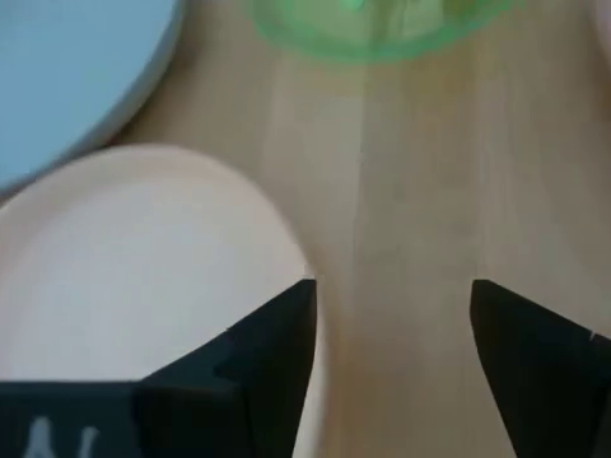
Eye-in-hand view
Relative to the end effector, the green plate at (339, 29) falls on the left.
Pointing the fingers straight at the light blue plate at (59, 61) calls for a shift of 18.5 centimeters left and 6.9 centimeters up.
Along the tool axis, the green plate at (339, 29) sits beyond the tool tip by 12.8 centimeters.
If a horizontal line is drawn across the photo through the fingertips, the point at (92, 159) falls above it.
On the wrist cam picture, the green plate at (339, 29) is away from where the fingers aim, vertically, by 8.1 centimeters up.
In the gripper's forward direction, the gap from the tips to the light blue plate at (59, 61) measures 15.9 centimeters.
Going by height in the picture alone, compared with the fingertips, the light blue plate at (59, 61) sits higher.
